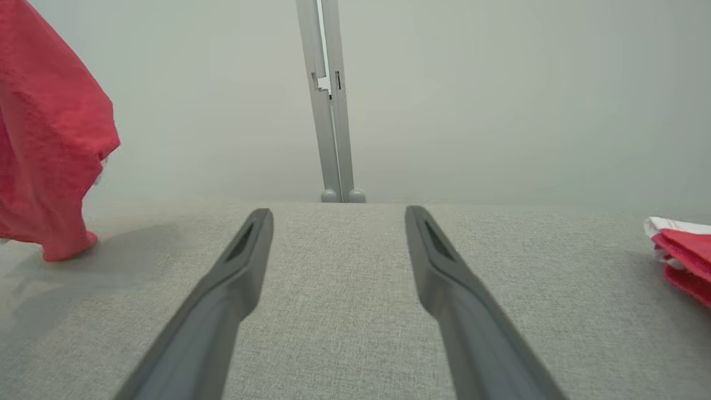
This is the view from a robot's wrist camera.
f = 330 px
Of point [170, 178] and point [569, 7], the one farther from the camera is point [170, 178].
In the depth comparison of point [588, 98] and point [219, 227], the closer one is point [219, 227].
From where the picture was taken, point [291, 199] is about 81.2 cm away.
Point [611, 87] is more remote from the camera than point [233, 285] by 49.9 cm.
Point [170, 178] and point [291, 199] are 35.0 cm apart.
